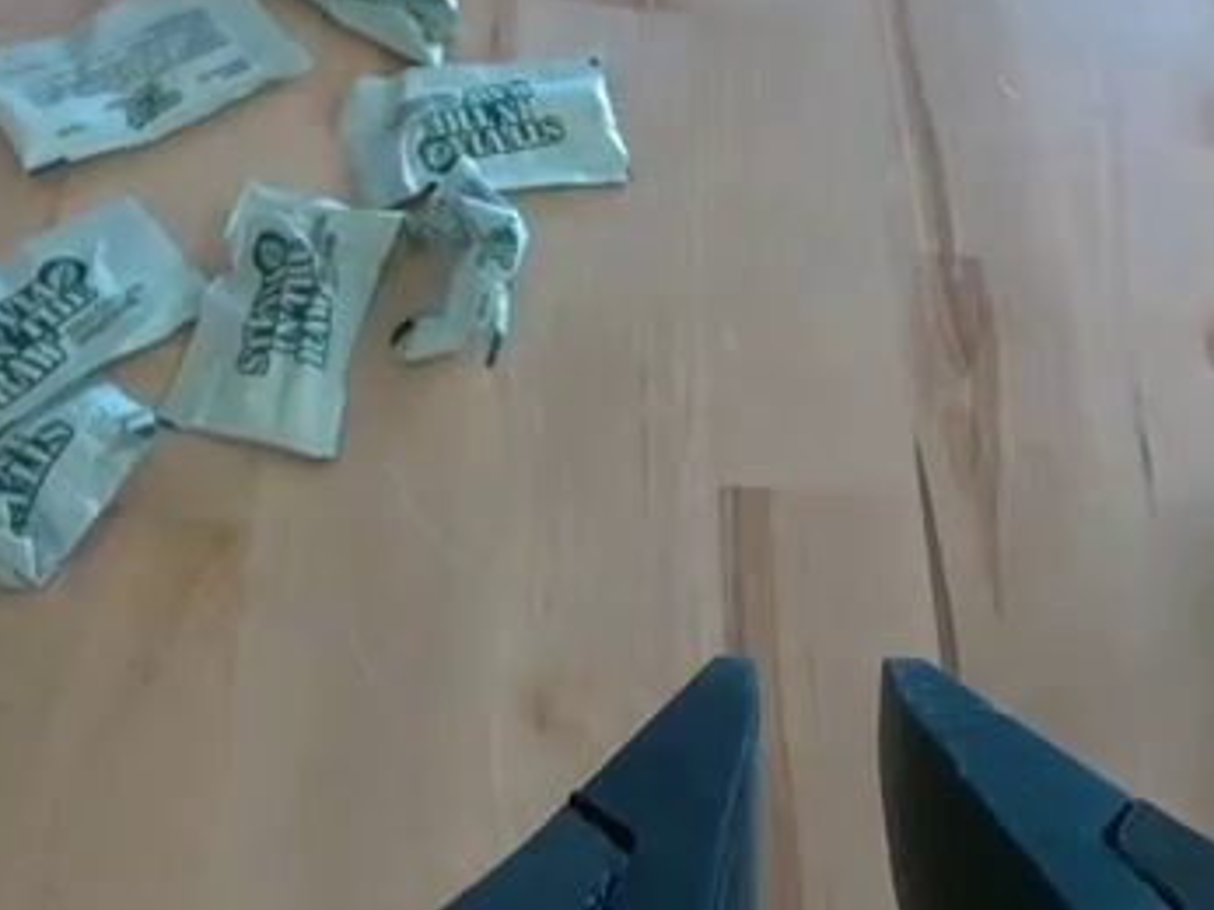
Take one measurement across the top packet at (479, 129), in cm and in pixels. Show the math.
Real size ~ 5.8 cm
Endpoints: (348, 141), (613, 117)
Size in pixels = sqrt((613 - 348)**2 + (141 - 117)**2) = 266 px
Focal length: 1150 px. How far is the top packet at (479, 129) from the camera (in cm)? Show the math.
Distance from the camera = focal length * real size / size in pixels = 1150 * 5.8 / 266 = 25.1 cm
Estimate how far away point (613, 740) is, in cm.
20.5
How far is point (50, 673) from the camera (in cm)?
18.7
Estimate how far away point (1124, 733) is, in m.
0.23
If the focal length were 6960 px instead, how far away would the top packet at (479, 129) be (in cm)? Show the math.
Distance from the camera = focal length * real size / size in pixels = 6960 * 5.8 / 266 = 151.8 cm
